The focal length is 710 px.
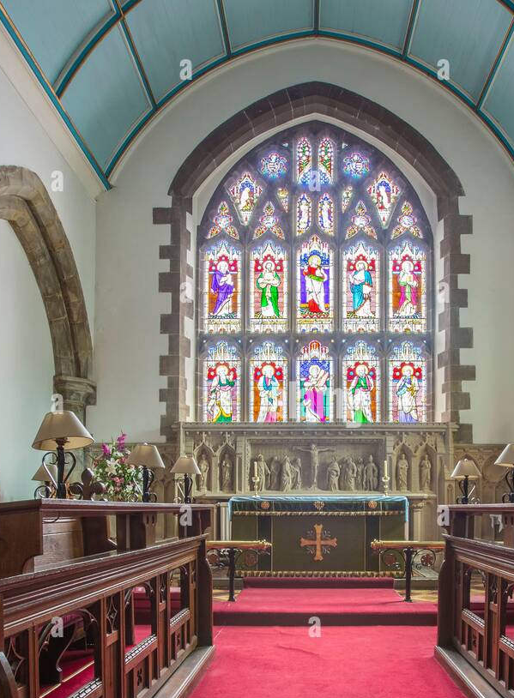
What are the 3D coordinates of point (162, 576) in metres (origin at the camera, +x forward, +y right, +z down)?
(3.61, -0.49, 1.18)

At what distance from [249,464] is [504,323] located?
3.96m

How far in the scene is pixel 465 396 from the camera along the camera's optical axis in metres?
9.32

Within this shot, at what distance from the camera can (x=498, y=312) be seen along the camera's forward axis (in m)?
9.62

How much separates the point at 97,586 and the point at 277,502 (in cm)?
488

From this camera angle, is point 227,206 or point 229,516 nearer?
point 229,516

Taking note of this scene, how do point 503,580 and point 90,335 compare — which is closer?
point 503,580

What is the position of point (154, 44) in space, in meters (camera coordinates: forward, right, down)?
(9.39, -1.21, -3.66)

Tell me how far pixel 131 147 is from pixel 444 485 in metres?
6.23

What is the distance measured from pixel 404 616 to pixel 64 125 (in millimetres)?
6560

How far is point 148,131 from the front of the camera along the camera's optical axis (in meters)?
10.4

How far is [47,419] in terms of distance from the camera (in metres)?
3.70

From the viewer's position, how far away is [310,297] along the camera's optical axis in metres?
10.4

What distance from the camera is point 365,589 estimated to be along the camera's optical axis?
6.63 metres

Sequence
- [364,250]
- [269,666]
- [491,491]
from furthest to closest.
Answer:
[364,250] > [491,491] > [269,666]

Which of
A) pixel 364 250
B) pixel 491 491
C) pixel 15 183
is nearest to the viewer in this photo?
pixel 15 183

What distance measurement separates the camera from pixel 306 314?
10.3 metres

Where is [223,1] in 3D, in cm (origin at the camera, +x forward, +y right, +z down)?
(948, -38, -422)

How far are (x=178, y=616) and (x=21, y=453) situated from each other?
4766 mm

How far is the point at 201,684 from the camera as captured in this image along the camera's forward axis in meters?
3.70

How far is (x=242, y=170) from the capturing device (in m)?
10.8

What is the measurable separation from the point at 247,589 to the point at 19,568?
191 inches
